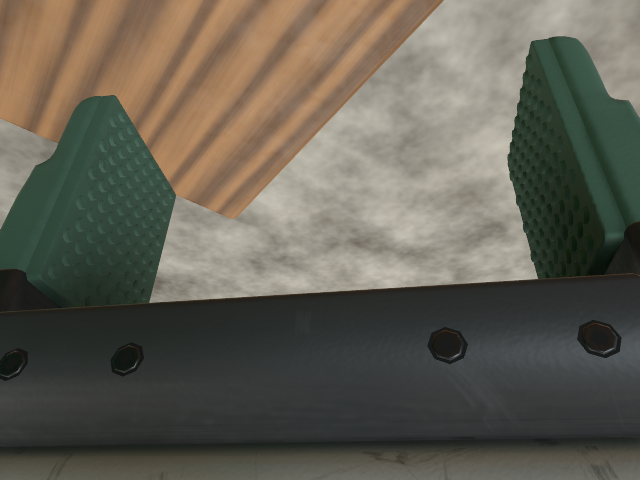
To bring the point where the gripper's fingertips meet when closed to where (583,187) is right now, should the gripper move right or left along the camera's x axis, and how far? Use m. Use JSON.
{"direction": "right", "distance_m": 0.043}

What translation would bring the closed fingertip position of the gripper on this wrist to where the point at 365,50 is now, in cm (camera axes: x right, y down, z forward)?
(5.1, -18.9, 44.4)

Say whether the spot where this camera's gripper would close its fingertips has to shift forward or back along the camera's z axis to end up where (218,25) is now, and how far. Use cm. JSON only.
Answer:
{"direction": "forward", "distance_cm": 42.7}

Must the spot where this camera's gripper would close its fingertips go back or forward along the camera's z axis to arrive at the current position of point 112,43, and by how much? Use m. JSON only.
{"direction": "forward", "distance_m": 0.450}

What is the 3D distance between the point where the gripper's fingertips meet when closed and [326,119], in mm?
544

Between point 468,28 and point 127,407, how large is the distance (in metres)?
1.50

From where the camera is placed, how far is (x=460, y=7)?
1.33m

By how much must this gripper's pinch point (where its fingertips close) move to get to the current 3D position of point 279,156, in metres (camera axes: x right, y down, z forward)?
(-0.059, -0.091, 0.586)

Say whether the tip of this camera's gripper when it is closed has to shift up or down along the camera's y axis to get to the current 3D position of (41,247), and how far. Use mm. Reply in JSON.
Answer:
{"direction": "down", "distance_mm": 30}

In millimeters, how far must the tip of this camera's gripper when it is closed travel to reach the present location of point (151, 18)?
511

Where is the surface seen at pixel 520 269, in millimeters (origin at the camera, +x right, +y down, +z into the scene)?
(931, 137, 2319)

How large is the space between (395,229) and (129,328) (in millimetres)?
2072

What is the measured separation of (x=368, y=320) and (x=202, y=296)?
8.781 feet

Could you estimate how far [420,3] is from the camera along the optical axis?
1.723 feet

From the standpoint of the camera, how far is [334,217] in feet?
6.78

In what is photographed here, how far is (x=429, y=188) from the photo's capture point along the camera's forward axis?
1900mm

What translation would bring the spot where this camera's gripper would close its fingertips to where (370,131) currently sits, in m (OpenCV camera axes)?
(0.169, -0.338, 1.556)

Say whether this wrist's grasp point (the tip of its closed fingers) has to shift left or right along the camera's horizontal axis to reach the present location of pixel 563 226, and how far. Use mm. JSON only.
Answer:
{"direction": "right", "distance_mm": 45}

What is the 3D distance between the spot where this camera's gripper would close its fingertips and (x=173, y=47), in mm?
520

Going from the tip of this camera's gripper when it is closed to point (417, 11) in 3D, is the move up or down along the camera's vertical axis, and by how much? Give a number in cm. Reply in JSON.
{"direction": "up", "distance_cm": 21.6}
